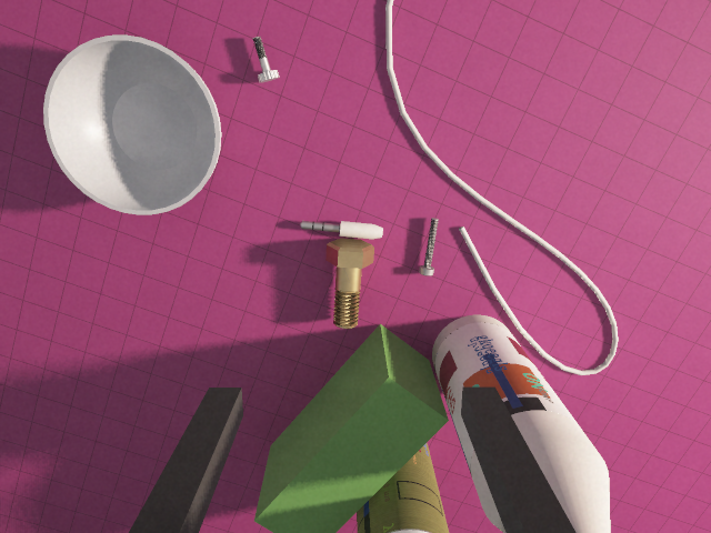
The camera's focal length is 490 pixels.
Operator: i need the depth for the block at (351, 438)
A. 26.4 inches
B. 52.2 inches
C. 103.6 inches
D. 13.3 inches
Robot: D.
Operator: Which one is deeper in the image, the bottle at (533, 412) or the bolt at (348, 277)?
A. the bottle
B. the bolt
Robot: B.
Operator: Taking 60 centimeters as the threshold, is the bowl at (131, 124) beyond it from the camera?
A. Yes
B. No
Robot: B.
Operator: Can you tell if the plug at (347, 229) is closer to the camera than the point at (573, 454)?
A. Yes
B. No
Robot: B.
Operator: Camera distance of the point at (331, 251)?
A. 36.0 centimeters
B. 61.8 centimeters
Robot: A.
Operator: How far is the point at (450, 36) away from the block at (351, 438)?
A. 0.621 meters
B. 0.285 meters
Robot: B.
